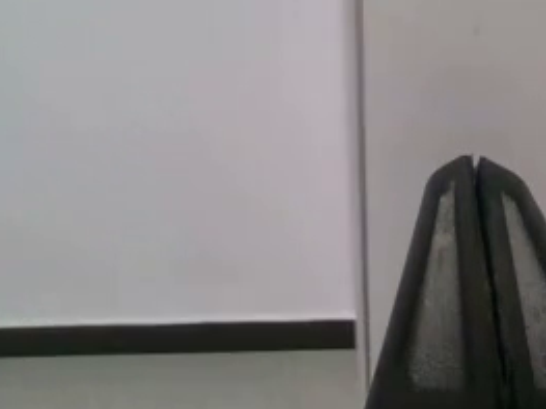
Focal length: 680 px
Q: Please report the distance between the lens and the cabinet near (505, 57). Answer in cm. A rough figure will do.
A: Depth: 46 centimetres.
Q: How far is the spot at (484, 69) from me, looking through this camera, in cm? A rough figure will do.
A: Around 46 centimetres.
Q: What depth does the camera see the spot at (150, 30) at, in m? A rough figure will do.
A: That's 0.78 metres.
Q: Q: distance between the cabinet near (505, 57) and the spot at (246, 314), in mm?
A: roughly 691 millimetres
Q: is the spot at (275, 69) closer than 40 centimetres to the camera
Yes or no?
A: No.
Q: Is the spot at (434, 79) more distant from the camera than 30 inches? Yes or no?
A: No.
